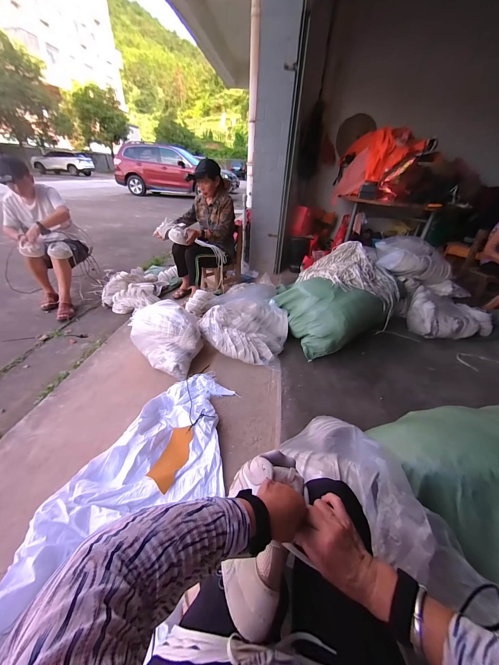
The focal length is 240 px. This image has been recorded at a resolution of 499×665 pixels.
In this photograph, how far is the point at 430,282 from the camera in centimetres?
199.4

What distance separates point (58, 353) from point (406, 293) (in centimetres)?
274.7

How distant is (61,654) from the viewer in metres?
0.149

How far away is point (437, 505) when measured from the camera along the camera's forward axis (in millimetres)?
670

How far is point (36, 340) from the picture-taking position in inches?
69.96

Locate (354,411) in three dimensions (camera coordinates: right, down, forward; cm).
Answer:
(53.5, 40.1, 120.9)

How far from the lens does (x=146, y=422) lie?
1019 millimetres

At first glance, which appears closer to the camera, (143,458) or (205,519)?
(205,519)

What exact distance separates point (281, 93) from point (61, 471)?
2790mm

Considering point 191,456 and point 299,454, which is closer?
point 299,454

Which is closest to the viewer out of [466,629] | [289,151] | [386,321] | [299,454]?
[466,629]

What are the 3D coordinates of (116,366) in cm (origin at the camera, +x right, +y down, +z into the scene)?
(-81.6, 21.1, 146.1)

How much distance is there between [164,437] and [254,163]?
2.379m

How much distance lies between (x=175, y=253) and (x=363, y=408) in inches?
70.21

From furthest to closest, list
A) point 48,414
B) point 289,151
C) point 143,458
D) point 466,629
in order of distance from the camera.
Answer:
point 289,151 > point 48,414 > point 143,458 > point 466,629

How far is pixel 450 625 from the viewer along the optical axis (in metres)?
0.270

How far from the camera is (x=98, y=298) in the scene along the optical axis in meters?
2.380

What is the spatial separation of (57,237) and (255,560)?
2838 millimetres

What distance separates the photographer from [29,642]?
15.4 centimetres

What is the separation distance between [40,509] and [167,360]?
29.59 inches

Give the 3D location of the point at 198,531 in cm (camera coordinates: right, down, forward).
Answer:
(-5.5, 21.4, 25.6)

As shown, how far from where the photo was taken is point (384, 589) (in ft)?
1.043

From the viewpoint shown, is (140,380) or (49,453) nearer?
(49,453)
